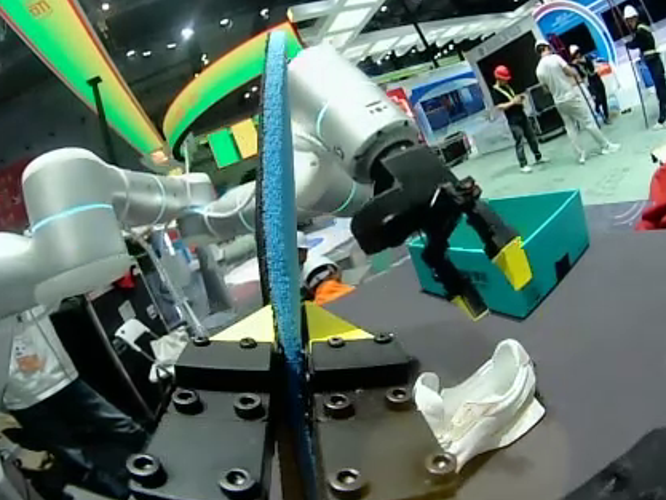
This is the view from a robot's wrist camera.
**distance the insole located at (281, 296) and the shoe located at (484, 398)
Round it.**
About 35 centimeters.

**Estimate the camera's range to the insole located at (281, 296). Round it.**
About 10 centimeters.

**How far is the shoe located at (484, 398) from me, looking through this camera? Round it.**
About 34 centimeters.

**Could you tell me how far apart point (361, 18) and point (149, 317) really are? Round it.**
About 813 centimeters.

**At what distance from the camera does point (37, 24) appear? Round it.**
About 300 centimeters.

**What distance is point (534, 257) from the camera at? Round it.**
About 56 centimeters.

